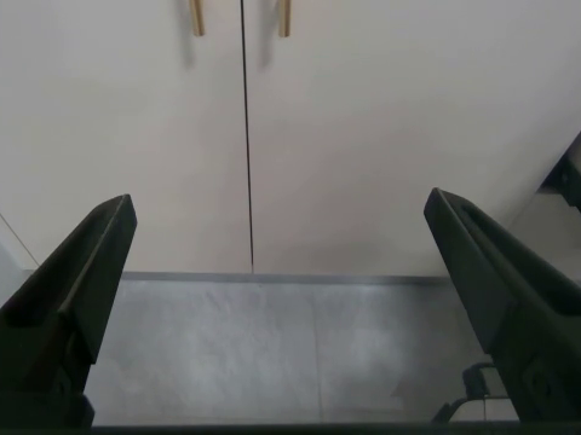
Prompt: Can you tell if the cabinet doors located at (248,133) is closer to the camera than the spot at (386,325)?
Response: yes

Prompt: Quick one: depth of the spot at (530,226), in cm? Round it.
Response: roughly 63 centimetres

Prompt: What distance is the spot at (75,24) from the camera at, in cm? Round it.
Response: roughly 36 centimetres

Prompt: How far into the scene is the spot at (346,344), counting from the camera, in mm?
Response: roughly 734 millimetres

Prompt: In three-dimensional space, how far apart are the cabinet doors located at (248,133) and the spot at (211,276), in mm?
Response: roughly 394 millimetres

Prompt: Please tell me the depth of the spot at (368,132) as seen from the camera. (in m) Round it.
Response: roughly 0.48 metres

